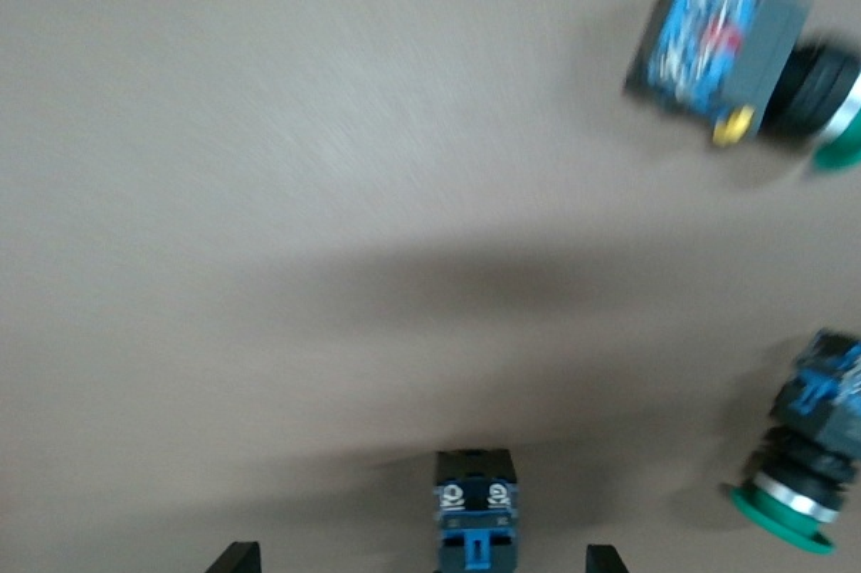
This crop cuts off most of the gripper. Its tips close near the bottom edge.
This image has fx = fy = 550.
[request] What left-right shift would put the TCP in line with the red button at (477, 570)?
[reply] 1.7 centimeters right
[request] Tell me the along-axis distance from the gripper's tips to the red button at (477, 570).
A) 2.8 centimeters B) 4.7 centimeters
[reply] A
